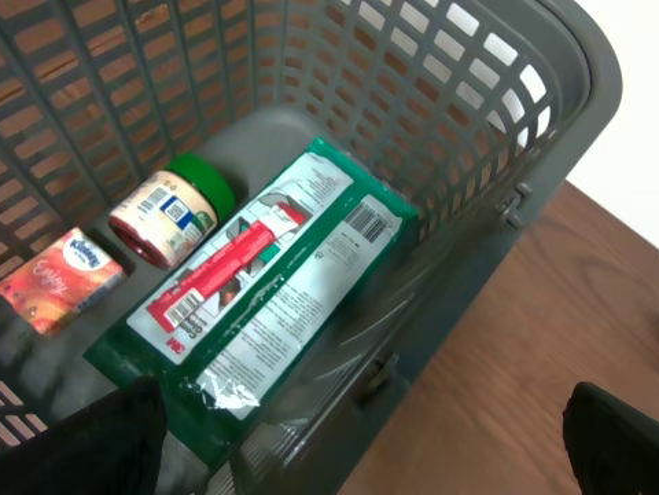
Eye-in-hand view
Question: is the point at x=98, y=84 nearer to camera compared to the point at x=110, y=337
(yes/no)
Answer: yes

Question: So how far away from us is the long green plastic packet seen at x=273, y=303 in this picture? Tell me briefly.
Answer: Around 16.0 inches.

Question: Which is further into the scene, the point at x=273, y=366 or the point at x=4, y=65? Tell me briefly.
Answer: The point at x=273, y=366 is more distant.

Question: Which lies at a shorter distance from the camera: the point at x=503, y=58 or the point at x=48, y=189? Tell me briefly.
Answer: The point at x=503, y=58 is nearer.

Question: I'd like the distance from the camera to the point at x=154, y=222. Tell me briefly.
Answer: Close to 14.3 inches.

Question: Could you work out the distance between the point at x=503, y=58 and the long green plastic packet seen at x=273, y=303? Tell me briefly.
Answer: Estimated: 10.7 inches.

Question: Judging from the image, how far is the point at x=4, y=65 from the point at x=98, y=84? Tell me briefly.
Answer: 2.3 inches

